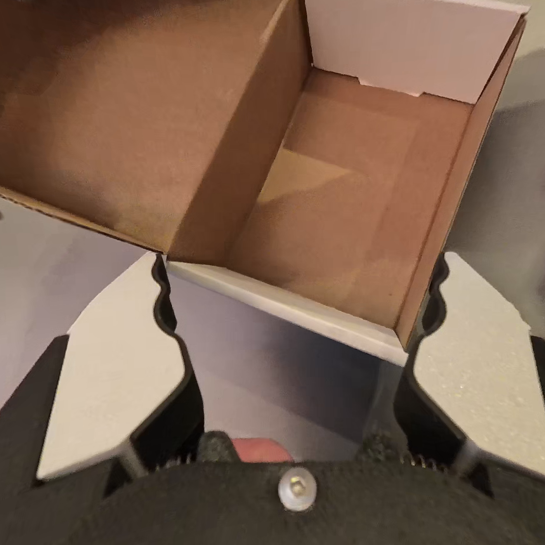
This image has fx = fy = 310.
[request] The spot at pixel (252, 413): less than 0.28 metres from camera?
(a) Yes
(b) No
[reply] (a) Yes
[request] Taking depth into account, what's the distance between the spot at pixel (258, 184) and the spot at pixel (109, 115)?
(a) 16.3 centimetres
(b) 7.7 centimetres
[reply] (b) 7.7 centimetres
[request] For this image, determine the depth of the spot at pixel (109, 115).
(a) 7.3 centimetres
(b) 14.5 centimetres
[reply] (b) 14.5 centimetres
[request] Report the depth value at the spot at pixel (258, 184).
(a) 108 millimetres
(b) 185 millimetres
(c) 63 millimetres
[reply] (b) 185 millimetres
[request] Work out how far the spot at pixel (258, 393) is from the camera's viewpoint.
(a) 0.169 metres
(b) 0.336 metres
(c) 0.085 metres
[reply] (a) 0.169 metres
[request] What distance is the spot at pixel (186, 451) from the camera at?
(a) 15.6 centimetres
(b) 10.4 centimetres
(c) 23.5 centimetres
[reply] (a) 15.6 centimetres
